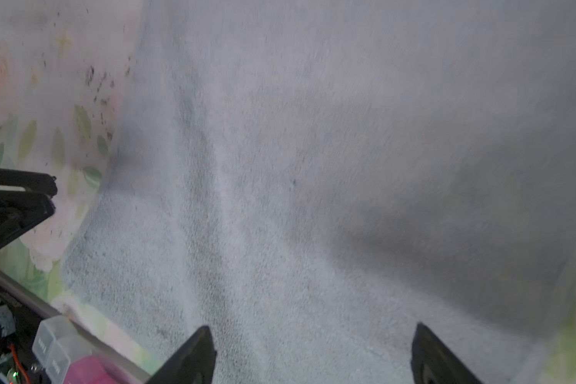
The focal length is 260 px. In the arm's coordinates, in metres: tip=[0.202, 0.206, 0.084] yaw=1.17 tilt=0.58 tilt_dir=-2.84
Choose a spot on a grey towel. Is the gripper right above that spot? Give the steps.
Grey towel: at (387, 115)
Going straight down, the gripper lands at: (356, 273)
Gap right in the picture ≈ 0.018 m
Gap up in the picture ≈ 0.090 m
Picture right, in the arm's axes = (cos(yaw), sin(yaw)) = (cos(1.17), sin(1.17)) = (0.390, 0.921)
Picture up, in the arm's axes = (-sin(yaw), cos(yaw)) = (-0.921, 0.390)
Move = gap right × picture right + gap up × picture up = 0.018 × (0.390, 0.921) + 0.090 × (-0.921, 0.390) = (-0.076, 0.052) m
Goal = tip + move = (0.202, 0.206) + (-0.076, 0.052) = (0.126, 0.258) m
Distance to move = √((-0.076)² + 0.052²) = 0.092 m
Lined up (within 0.02 m)? 0.092 ≥ 0.02, so no
